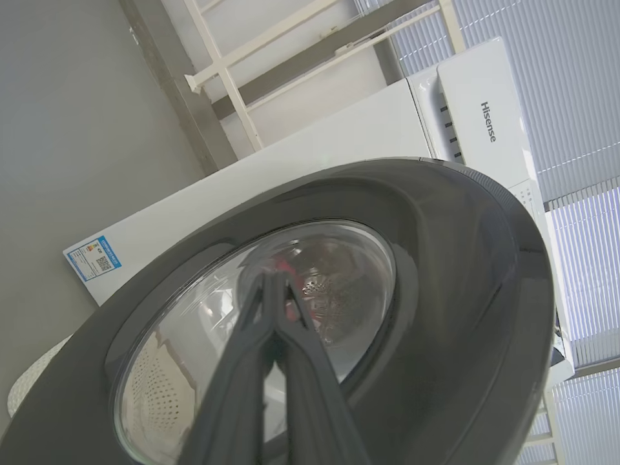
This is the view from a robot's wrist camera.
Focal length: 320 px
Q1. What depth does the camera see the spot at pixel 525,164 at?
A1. Measured from the camera, the spot at pixel 525,164 is 0.414 metres away.

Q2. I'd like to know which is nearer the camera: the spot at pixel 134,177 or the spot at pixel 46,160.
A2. Measured from the camera, the closer of the spot at pixel 134,177 and the spot at pixel 46,160 is the spot at pixel 46,160.

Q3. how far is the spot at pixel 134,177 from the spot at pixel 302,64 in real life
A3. The vector from the spot at pixel 302,64 to the spot at pixel 134,177 has a length of 0.701 metres.

